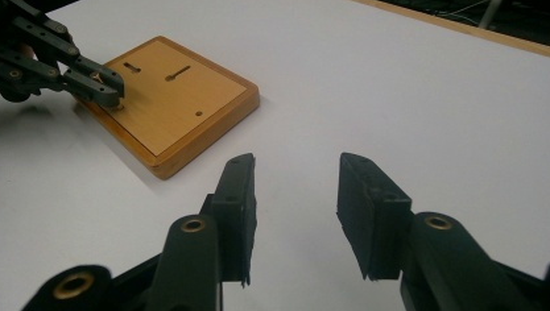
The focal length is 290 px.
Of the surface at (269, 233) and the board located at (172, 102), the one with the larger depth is the board located at (172, 102).
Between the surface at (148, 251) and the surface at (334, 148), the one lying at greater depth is the surface at (334, 148).
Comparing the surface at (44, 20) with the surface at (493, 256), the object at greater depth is the surface at (44, 20).
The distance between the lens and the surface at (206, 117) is 24.7 cm.
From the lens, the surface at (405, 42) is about 33.7 cm away.
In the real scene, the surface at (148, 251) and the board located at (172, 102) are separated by 13.3 cm, point to point.
